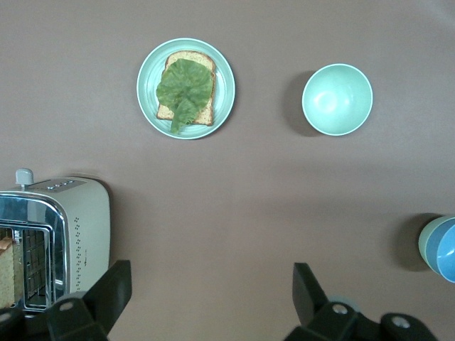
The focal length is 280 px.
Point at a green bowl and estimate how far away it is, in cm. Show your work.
Location: (337, 99)
Edges: (337, 64), (337, 135)
Apparent size = 135 − 64 = 71 px
Actual size ≈ 13.5 cm
Distance = focal length × actual size / apparent size = 280 × 13.5 / 71 = 53.2 cm
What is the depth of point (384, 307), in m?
0.64
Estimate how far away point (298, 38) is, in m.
0.56
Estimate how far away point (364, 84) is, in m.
0.52
